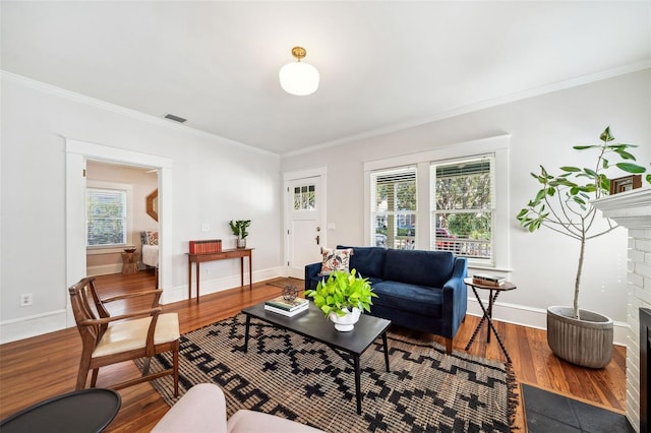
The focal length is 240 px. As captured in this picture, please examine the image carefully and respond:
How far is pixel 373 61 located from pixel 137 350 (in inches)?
118

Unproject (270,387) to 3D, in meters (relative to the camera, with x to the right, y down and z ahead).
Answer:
(-0.41, 1.27, 1.77)

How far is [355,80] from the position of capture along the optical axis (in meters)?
2.59

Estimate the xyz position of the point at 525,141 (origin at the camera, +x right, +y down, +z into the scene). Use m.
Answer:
(2.35, -0.88, 2.82)

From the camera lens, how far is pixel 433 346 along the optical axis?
2.36 meters

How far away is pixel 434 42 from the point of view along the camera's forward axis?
2.04 meters

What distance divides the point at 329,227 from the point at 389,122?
2.10 m

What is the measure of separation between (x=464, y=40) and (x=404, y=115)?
56.2 inches

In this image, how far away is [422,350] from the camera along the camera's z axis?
229cm

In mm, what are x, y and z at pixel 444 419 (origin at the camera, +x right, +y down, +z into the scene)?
(737, 1263, 1493)

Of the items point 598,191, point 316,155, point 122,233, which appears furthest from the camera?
point 122,233

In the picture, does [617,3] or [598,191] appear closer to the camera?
[617,3]

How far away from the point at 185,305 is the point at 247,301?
88cm

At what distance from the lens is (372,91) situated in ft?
9.27

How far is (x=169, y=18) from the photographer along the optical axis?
5.92 feet

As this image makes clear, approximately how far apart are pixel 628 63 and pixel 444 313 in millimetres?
2977

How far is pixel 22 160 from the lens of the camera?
259 cm

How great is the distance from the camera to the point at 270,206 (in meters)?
5.23

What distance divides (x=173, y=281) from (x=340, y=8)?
4.04 m

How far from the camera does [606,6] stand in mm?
1713

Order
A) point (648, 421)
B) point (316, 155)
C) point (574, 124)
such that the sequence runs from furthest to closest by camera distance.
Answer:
point (316, 155), point (574, 124), point (648, 421)

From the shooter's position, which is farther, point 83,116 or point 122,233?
point 122,233

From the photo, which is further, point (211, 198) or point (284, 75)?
point (211, 198)
